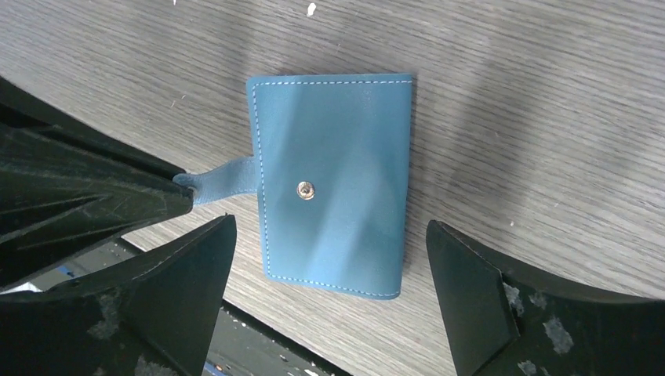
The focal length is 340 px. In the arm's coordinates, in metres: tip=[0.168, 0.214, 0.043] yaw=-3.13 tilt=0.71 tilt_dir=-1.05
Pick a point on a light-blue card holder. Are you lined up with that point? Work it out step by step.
Light-blue card holder: at (324, 172)
Spot straight below the gripper: (336, 219)
Gap right in the picture ≈ -0.006 m
Gap up in the picture ≈ 0.022 m
Picture right, in the arm's axes = (cos(yaw), sin(yaw)) = (cos(-3.13), sin(-3.13)) = (-1.000, -0.012)
Picture up, in the arm's axes = (-sin(yaw), cos(yaw)) = (0.012, -1.000)
Move = gap right * picture right + gap up * picture up = -0.006 * (-1.000, -0.012) + 0.022 * (0.012, -1.000) = (0.006, -0.022) m
Goal = tip + move = (0.168, 0.214) + (0.006, -0.022) = (0.174, 0.192) m
Distance to move = sqrt(0.006^2 + (-0.022)^2) = 0.023 m
Lined up (within 0.02 m)? 0.023 >= 0.02, so no
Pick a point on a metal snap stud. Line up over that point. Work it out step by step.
Metal snap stud: at (306, 188)
Spot straight below the gripper: (336, 219)
Gap right in the picture ≈ -0.016 m
Gap up in the picture ≈ 0.013 m
Picture right, in the arm's axes = (cos(yaw), sin(yaw)) = (cos(-3.13), sin(-3.13)) = (-1.000, -0.012)
Picture up, in the arm's axes = (-sin(yaw), cos(yaw)) = (0.012, -1.000)
Move = gap right * picture right + gap up * picture up = -0.016 * (-1.000, -0.012) + 0.013 * (0.012, -1.000) = (0.016, -0.013) m
Goal = tip + move = (0.168, 0.214) + (0.016, -0.013) = (0.184, 0.201) m
Distance to move = sqrt(0.016^2 + (-0.013)^2) = 0.021 m
Already lined up (within 0.02 m)? 0.021 >= 0.02, so no
